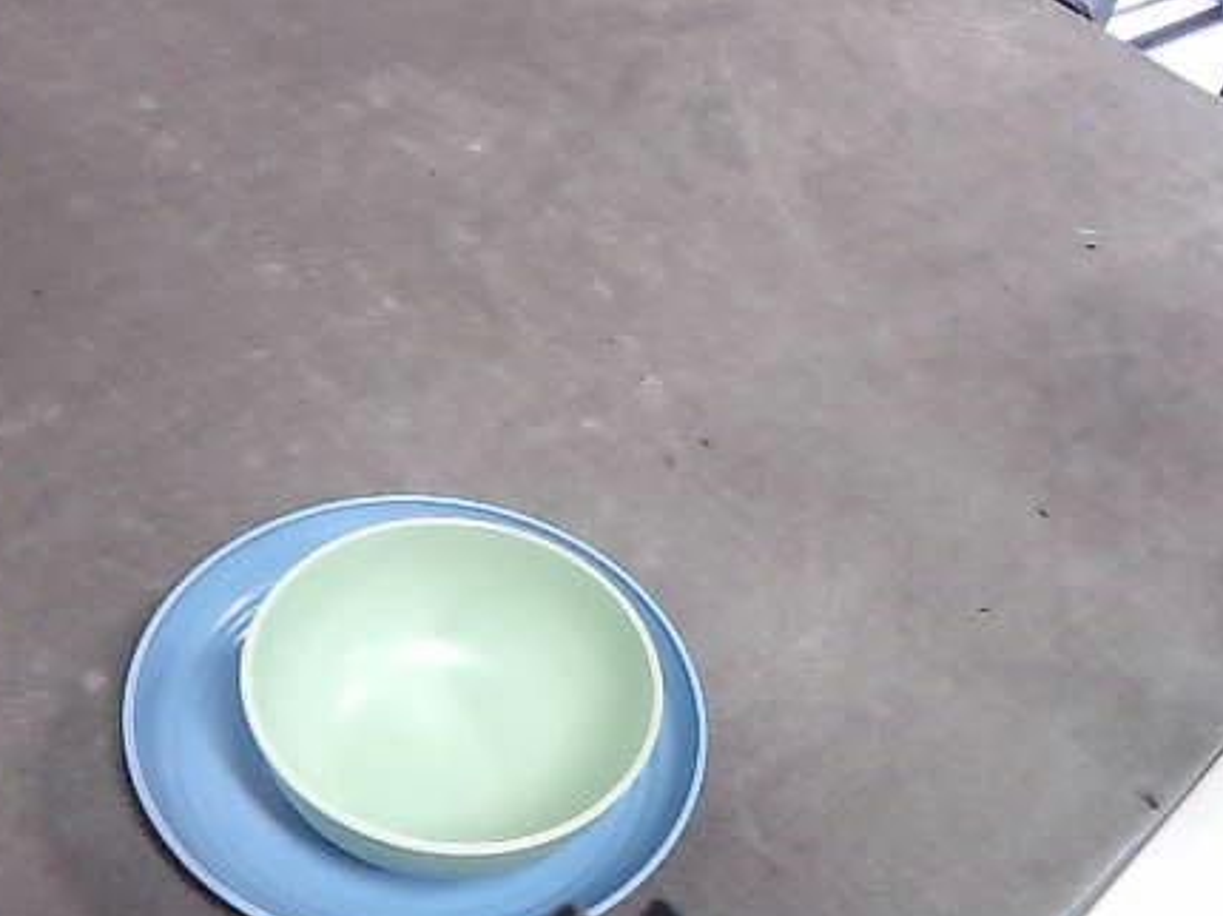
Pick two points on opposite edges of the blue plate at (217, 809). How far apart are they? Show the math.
Real size ≈ 20.2 cm
Opposite edges: (123, 728), (703, 728)
Size in pixels = 703 − 123 = 580 px
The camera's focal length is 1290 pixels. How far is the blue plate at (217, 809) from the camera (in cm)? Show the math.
Distance = focal length × real size ÷ size in pixels = 1290 × 20.2 ÷ 580 = 44.9 cm
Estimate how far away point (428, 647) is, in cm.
48.1
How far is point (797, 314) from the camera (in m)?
0.68
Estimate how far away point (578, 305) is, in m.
0.65
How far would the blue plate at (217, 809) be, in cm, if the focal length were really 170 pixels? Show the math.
Distance = focal length × real size ÷ size in pixels = 170 × 20.2 ÷ 580 = 5.9 cm
